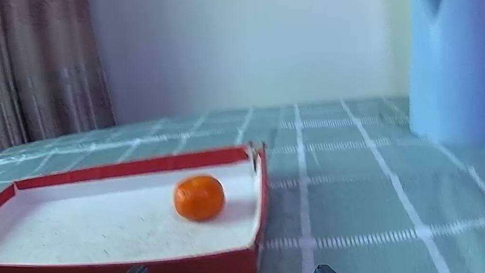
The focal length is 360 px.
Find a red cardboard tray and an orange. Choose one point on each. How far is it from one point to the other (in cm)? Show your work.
Red cardboard tray: at (64, 231), depth ~ 33.2 cm
Orange: at (199, 196), depth ~ 29.9 cm
Difference in the image plane ~ 14.7 cm
Depth difference = 33.2 - 29.9 = 3.3 cm
Straight-line distance = sqrt(difference in the image plane**2 + depth difference**2) = sqrt(14.7**2 + 3.3**2) = 15.1 cm
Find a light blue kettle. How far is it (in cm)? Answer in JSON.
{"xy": [457, 51], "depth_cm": 35.4}
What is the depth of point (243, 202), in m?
0.331
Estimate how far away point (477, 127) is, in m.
0.371
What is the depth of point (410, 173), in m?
0.336
